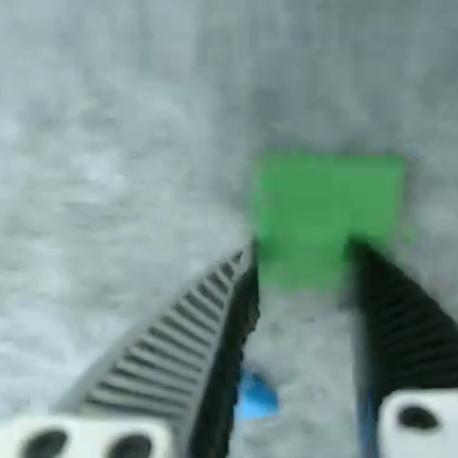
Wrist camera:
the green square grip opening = 3 centimeters
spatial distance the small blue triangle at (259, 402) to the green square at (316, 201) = 7 centimeters
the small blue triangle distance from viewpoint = 15 centimeters
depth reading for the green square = 12 centimeters
